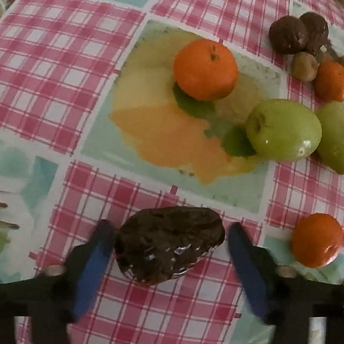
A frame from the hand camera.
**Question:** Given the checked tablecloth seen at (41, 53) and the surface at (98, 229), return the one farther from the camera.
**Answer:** The checked tablecloth seen at (41, 53)

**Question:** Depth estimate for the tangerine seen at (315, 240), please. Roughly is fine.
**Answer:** 12 cm

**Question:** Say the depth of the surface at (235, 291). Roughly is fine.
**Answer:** 13 cm

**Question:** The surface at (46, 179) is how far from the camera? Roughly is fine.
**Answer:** 12 cm

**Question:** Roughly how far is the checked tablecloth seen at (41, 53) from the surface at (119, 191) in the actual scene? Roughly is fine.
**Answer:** 11 cm

